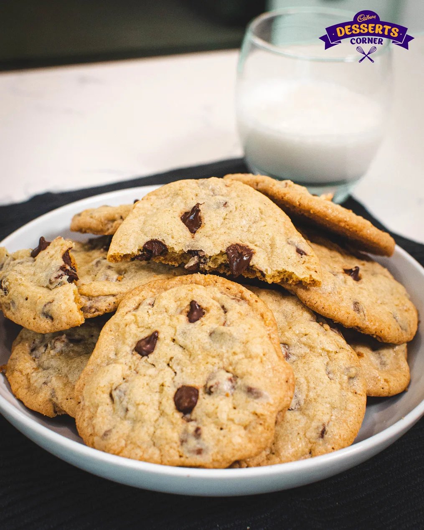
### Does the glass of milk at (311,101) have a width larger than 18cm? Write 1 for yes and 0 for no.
0

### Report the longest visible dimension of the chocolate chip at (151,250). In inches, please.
That's around 0.5in.

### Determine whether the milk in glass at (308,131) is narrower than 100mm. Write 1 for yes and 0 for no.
1

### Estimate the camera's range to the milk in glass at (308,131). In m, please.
It's 0.431m away.

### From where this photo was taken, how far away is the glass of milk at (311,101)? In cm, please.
I'd say 44.8cm.

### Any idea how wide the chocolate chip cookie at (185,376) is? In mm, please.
Just about 77mm.

